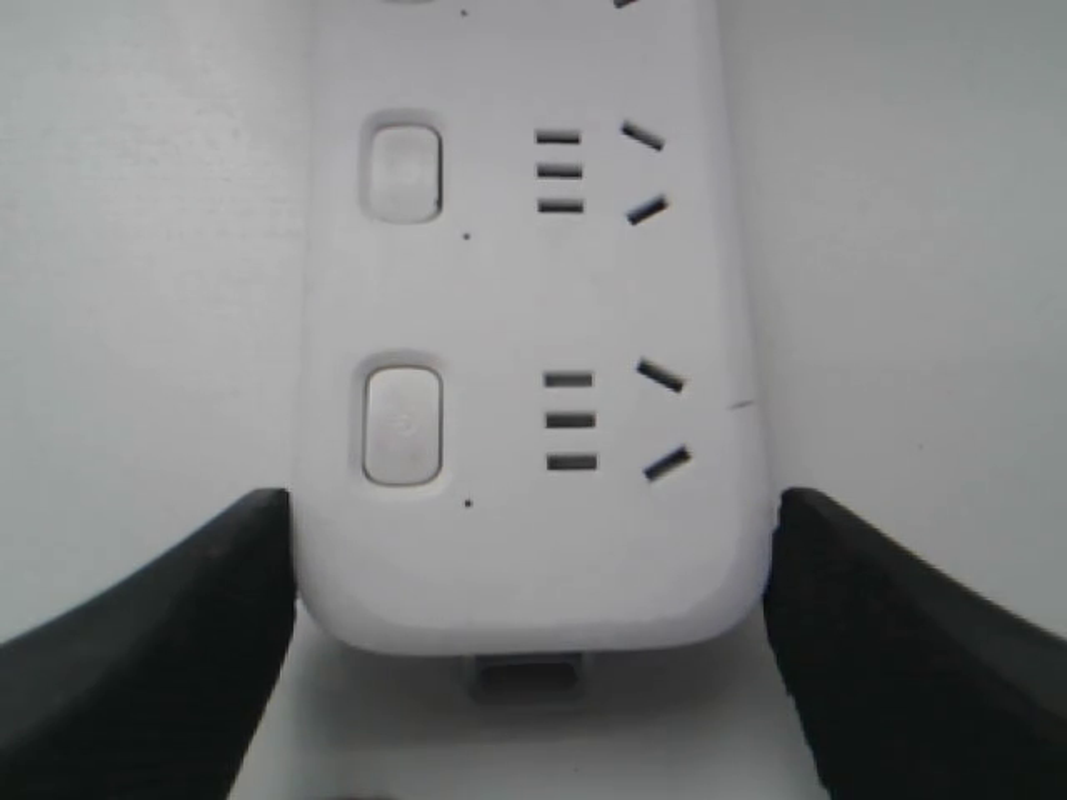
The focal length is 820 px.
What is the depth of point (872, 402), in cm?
16.2
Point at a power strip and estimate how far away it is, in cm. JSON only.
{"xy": [530, 474], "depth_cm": 12.1}
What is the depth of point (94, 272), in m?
0.16
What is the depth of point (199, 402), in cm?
15.1
